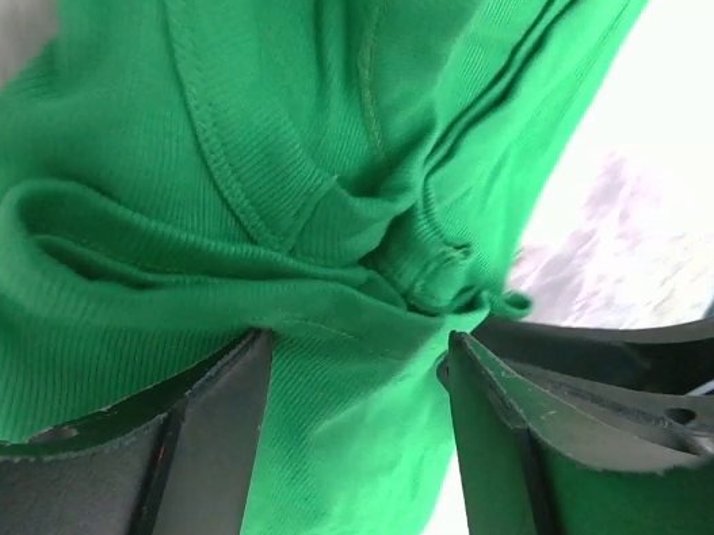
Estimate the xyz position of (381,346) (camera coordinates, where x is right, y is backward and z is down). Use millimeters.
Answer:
(8, -171, 25)

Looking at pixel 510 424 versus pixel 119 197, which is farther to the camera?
pixel 119 197

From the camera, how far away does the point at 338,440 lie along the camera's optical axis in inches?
7.03

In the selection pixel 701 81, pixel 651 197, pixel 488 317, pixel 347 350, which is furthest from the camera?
pixel 651 197

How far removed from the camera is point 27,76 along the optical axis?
107 millimetres

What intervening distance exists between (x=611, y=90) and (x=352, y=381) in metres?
0.180

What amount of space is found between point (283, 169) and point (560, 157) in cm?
13.0

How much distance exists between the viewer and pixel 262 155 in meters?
0.131

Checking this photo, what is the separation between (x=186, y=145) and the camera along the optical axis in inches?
4.77

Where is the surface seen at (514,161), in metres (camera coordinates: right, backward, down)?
(0.060, -0.200, -0.040)

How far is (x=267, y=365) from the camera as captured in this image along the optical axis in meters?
0.147

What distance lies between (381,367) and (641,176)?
0.213 m

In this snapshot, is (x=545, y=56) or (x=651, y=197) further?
(x=651, y=197)

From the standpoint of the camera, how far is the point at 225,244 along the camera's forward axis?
13.1cm

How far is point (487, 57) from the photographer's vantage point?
16.8 centimetres

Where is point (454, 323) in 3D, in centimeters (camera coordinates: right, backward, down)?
(3.6, -19.6, 2.1)

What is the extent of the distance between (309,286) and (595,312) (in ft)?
0.847

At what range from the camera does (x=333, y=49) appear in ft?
0.451

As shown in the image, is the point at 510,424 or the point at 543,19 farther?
the point at 543,19

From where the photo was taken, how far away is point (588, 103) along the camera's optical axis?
0.683 feet

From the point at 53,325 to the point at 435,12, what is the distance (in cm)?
11.9

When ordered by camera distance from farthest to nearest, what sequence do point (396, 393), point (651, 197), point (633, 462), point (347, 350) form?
point (651, 197)
point (396, 393)
point (347, 350)
point (633, 462)

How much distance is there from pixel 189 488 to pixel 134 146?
70 millimetres
